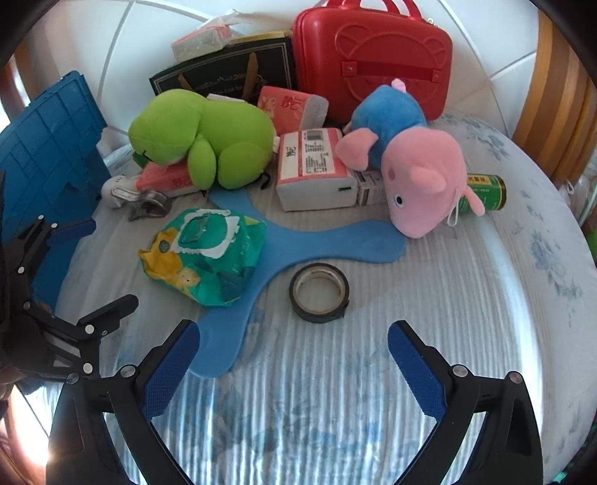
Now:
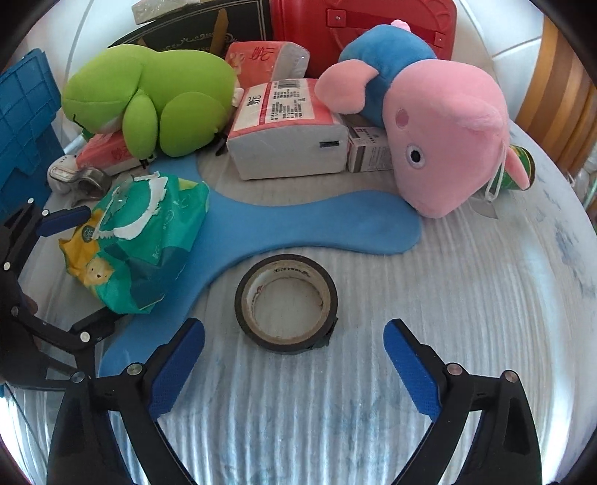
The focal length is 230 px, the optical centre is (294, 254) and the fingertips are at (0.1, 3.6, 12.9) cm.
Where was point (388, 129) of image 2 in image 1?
[384, 179]
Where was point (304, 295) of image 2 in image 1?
[329, 287]
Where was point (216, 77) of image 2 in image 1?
[260, 128]
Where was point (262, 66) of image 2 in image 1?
[292, 114]
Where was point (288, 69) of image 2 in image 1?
[312, 117]
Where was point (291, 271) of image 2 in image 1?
[322, 273]
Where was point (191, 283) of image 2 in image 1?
[256, 283]
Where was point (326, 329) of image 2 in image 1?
[342, 305]
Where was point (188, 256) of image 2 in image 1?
[256, 268]
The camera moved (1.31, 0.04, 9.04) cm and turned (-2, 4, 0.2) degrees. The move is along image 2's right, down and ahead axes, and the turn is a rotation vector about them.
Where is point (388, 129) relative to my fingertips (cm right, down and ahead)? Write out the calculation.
Same point in image 1: (384, 179)
Lens distortion: too large to triangulate
Depth ≈ 13.4 cm
Right of the camera ≈ 6.6 cm
Down from the camera ≈ -8.8 cm
From the fingertips = (right, down, depth) - fingertips = (6.6, -8.8, 13.4) - (0.1, 3.6, 12.9) = (6.5, -12.4, 0.5) cm
Would the fingertips close on that exact spot? no
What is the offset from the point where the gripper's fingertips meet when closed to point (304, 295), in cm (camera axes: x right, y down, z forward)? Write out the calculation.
Same point in image 1: (329, 287)
Lens distortion: small
Without the rotation = (329, 287) rotated by (2, -4, -0.2) degrees = (313, 279)
Disparity in y = 279 - 295 = -16 px
Pixels from centre = 279 - 254 = 25 px
Depth = (focal length * move down - pixels from centre * move ahead) / disparity = (230 * 0.04 - 25 * 9.04) / (-16) = (9.2 - 226) / (-16) = -216.8 / (-16) = 13.6 cm
Right of the camera = (x - centre x) * depth / focal length = (304 - 294) * 13.6 / 230 = 0.6 cm
Down from the camera = (y - centre y) * depth / focal length = (295 - 254) * 13.6 / 230 = 2.4 cm
From the fingertips = (right, down, depth) - fingertips = (0.6, 2.4, 13.6) - (0.1, 3.6, 12.9) = (0.5, -1.2, 0.7) cm
Would the fingertips close on that exact spot? maybe
